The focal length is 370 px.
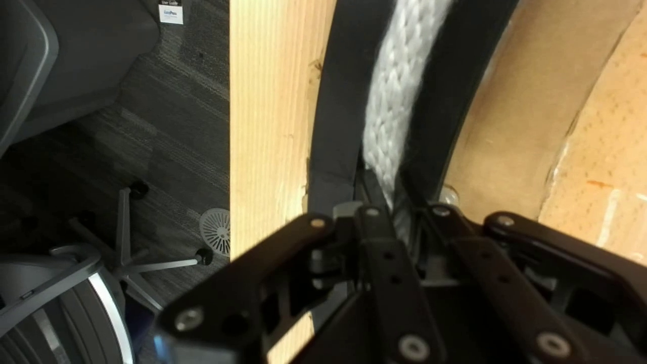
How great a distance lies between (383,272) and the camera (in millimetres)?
90

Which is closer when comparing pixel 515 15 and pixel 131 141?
pixel 515 15

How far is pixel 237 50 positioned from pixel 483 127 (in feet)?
0.518

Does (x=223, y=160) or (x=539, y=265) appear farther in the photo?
(x=223, y=160)

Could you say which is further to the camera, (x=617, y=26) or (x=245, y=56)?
(x=245, y=56)

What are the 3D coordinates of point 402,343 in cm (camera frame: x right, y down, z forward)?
(1.4, 2.9, 6.8)

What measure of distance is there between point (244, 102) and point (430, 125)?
5.46 inches

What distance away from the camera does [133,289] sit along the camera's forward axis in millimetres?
1685

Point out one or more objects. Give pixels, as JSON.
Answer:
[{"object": "board", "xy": [336, 126]}, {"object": "rope", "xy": [394, 91]}]

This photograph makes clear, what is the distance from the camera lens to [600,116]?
7.55 inches

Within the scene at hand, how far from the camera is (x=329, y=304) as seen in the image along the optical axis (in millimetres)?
184

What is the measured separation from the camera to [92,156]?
1542mm

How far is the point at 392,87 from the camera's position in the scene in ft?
0.493

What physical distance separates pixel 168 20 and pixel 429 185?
128.9 centimetres

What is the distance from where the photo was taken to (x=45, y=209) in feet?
5.782

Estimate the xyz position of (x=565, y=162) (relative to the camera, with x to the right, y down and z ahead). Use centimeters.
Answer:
(13.3, -1.2, 20.5)

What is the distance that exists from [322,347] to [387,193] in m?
0.095

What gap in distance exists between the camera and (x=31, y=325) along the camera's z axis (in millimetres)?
1028
